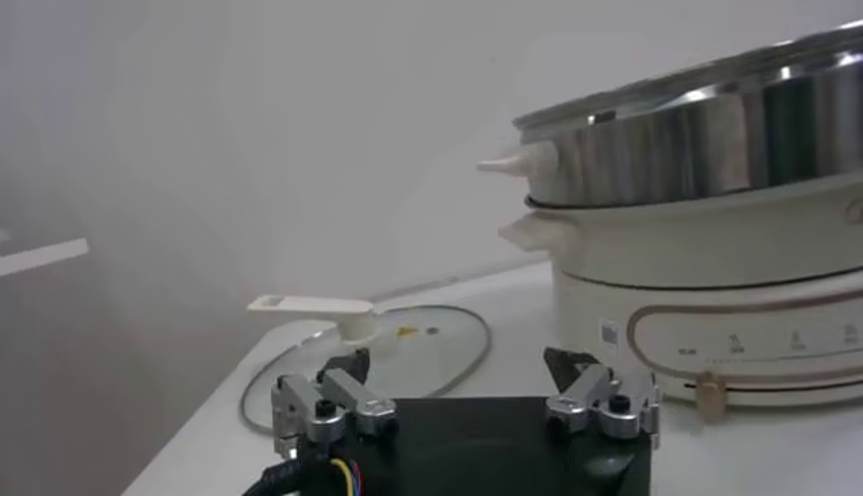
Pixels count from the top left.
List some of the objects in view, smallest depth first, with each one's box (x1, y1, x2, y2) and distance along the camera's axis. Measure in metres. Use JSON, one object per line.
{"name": "stainless steel steamer pot", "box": [515, 23, 863, 209], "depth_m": 0.228}
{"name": "white electric cooker", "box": [479, 23, 863, 419], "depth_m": 0.258}
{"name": "glass pot lid", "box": [239, 306, 491, 434], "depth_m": 0.490}

